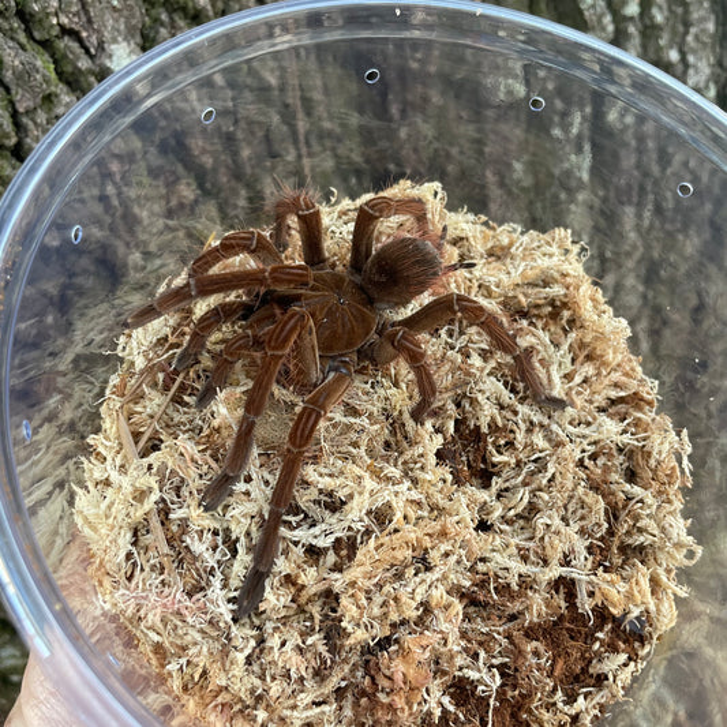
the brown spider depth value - 27.0 centimeters.
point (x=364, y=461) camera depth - 26.4 centimeters.
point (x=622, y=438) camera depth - 27.9 centimeters.
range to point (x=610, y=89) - 29.2 centimeters.
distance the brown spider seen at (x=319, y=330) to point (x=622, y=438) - 8.5 centimeters.
